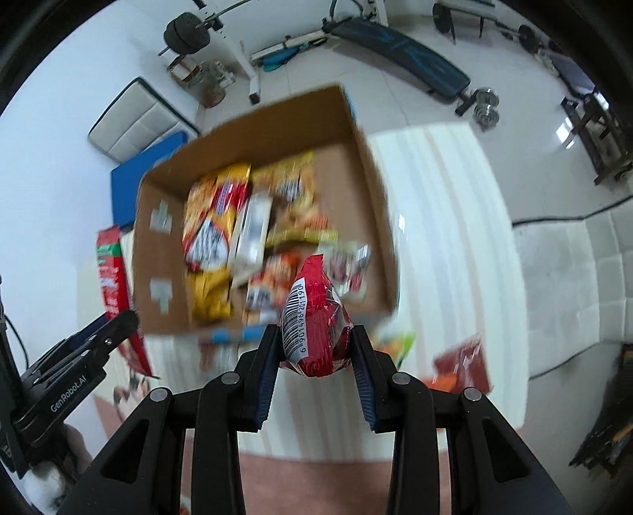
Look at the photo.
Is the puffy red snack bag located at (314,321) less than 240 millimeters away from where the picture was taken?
yes
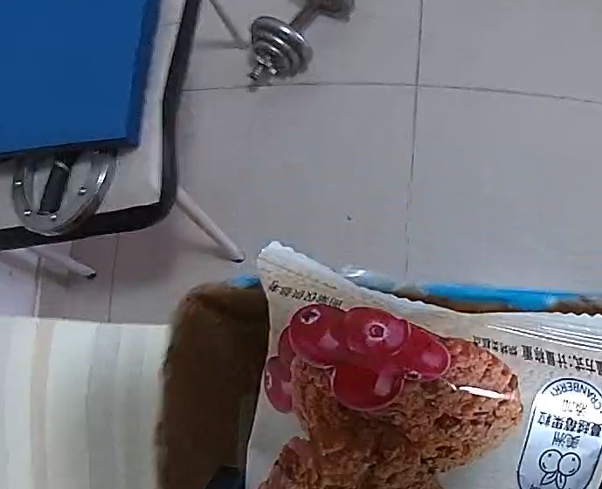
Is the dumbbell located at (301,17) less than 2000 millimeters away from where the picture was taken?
yes
